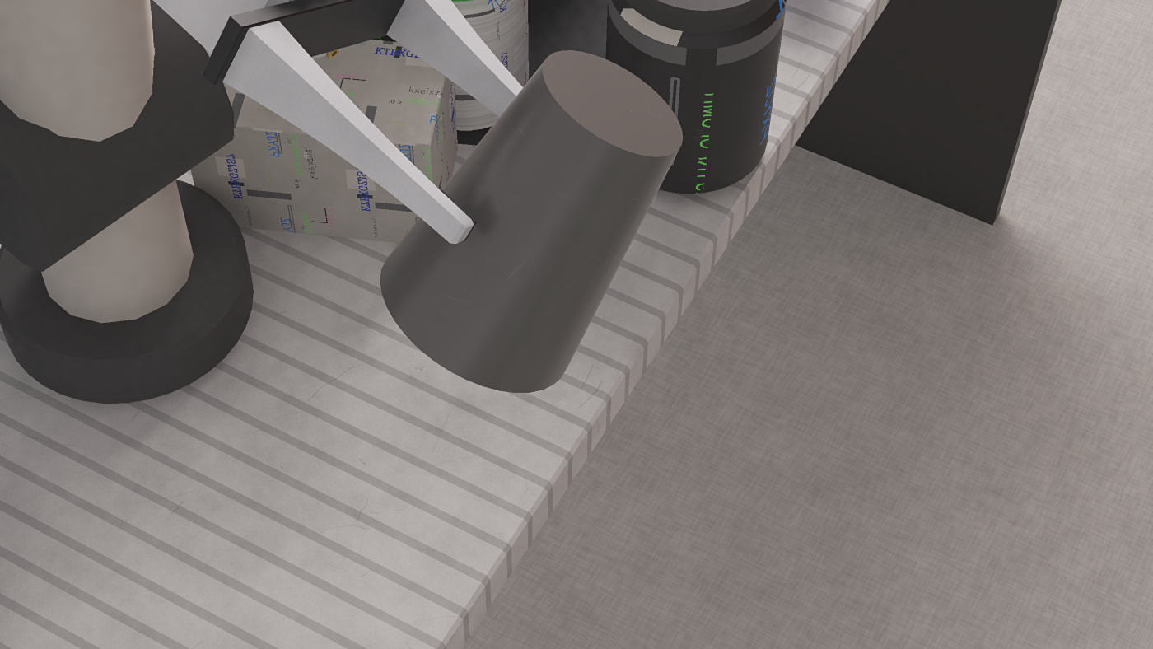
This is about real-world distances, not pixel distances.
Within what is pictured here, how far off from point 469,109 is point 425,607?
0.29 m

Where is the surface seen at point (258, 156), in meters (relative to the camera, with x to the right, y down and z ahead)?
(-0.160, -0.084, 0.956)

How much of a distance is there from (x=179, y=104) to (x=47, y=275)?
13.0cm

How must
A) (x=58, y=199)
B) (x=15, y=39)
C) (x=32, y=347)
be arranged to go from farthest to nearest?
1. (x=32, y=347)
2. (x=58, y=199)
3. (x=15, y=39)

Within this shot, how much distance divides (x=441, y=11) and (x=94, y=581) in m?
0.37

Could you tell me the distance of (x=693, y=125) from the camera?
3.178 feet

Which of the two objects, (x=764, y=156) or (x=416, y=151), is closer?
(x=416, y=151)

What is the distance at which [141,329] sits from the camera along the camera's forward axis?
91.9 centimetres

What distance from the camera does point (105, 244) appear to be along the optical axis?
2.875 feet

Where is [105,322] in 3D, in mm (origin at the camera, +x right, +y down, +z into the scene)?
(-228, -1, 922)

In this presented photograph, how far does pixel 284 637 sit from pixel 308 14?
35.8 cm

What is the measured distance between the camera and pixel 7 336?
928mm

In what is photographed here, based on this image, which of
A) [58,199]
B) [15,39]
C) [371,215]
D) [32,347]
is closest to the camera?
[15,39]

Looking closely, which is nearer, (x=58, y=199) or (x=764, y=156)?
(x=58, y=199)

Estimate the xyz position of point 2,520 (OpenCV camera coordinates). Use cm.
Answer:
(-26.9, 9.2, 89.5)

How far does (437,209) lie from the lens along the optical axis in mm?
569

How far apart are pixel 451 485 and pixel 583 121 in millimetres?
382

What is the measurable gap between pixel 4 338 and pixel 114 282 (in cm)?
9.6

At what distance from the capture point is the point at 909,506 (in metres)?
1.80

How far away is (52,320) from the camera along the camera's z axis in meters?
0.92

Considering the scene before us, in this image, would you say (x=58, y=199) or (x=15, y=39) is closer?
(x=15, y=39)

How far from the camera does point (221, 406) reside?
0.94m

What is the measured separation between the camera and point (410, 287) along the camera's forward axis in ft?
1.96
